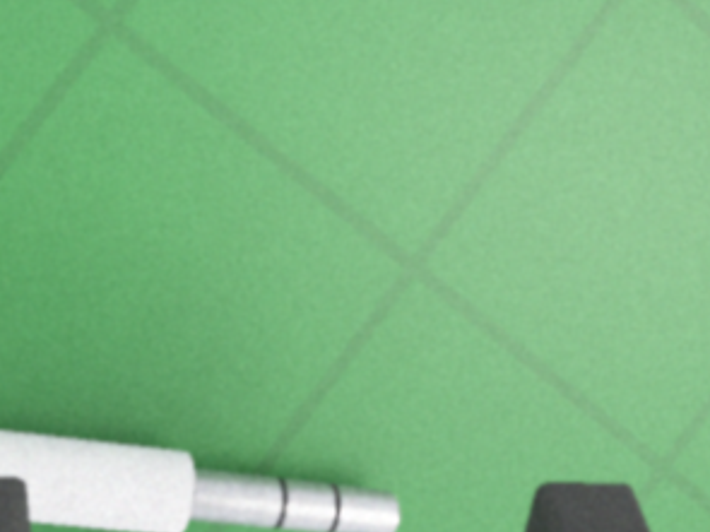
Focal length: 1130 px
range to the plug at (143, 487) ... 0.139m
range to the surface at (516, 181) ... 0.160m
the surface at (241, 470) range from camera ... 0.155m
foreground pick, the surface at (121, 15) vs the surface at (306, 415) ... the surface at (121, 15)
